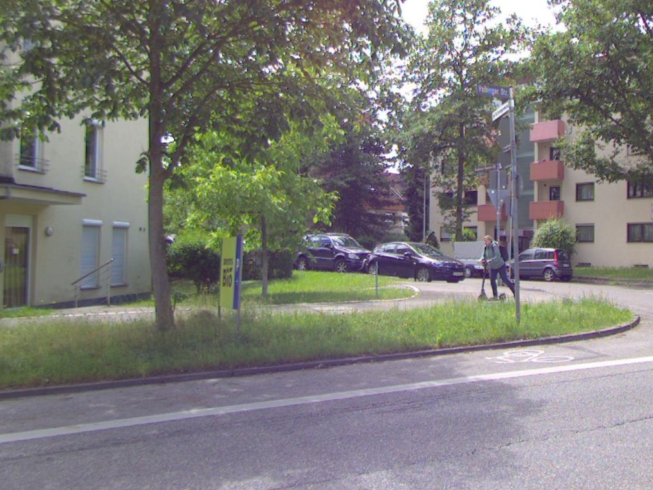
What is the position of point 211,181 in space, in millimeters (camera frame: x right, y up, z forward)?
(-2566, 1377, 14683)

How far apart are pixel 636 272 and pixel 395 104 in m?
19.7

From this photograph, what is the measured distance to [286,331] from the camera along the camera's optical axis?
9173mm

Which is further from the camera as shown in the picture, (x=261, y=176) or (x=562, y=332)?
(x=261, y=176)

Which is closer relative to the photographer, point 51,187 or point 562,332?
point 562,332

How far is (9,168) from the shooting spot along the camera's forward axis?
693 inches

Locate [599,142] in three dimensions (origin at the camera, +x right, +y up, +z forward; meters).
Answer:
(18.08, 6.53, 40.26)

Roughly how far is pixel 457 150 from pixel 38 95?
3096 centimetres

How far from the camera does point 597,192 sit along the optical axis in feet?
132

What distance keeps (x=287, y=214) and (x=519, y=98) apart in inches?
722

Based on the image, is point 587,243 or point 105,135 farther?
point 587,243

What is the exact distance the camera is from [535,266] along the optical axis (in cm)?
2874

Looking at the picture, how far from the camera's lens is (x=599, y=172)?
33035 millimetres

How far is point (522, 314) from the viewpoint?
35.4ft

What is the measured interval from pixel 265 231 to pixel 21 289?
715 centimetres

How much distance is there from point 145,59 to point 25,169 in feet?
36.0

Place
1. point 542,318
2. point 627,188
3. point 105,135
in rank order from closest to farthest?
point 542,318, point 105,135, point 627,188

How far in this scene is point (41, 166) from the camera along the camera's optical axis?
61.2 ft

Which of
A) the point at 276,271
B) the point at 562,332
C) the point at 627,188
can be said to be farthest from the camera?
the point at 627,188

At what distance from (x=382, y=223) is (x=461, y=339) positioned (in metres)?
45.2

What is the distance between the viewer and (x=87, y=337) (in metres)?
8.39

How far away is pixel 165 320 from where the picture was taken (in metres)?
8.82

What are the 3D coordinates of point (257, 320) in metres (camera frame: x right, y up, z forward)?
(-1.02, -1.08, 9.68)
